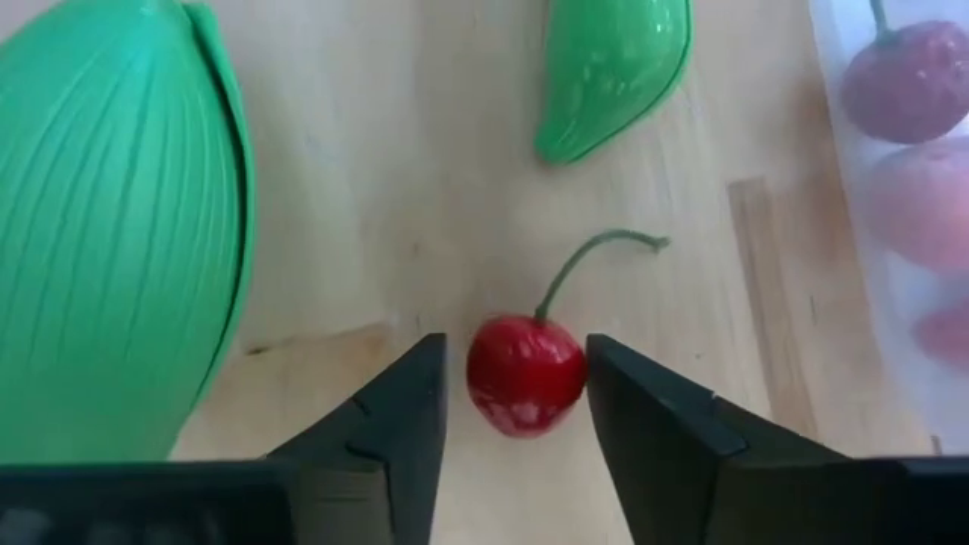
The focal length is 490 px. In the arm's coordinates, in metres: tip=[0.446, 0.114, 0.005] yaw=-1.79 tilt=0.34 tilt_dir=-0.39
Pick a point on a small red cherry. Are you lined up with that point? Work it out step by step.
Small red cherry: pixel (526, 376)
Where the gripper would land: (531, 357)
Offset right in the picture ~ -0.002 m
Offset up in the picture ~ -0.002 m
Picture right, in the arm's axes = (cos(yaw), sin(yaw)) = (cos(-1.79), sin(-1.79)) = (-0.217, -0.976)
Picture up, in the arm's axes = (-sin(yaw), cos(yaw)) = (0.976, -0.217)
Move = offset right * picture right + offset up * picture up = -0.002 * (-0.217, -0.976) + (-0.002) * (0.976, -0.217) = (-0.002, 0.002) m
Goal = tip + move = (0.446, 0.114) + (-0.002, 0.002) = (0.444, 0.116) m
Distance to move = sqrt((-0.002)**2 + 0.002**2) = 0.003 m
Lined up (within 0.02 m)? 0.003 < 0.02, so yes
